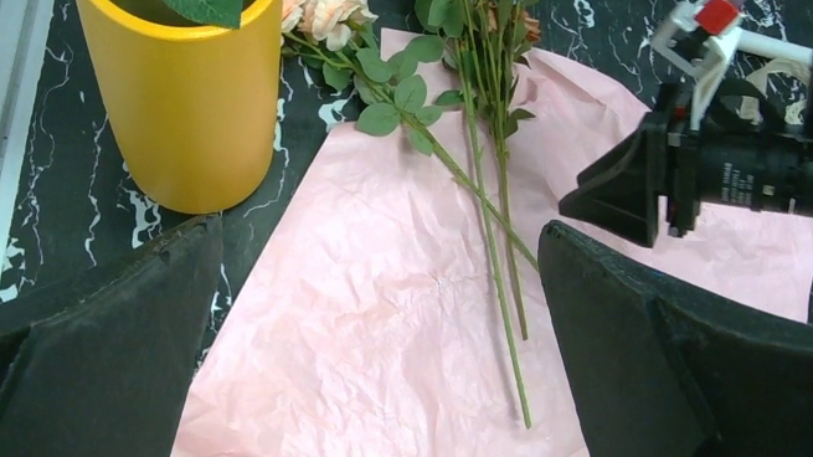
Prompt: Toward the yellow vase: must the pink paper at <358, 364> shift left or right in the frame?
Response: Left.

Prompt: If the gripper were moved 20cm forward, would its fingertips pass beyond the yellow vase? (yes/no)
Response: Yes.

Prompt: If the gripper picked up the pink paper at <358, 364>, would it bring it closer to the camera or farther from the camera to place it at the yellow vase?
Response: Closer.

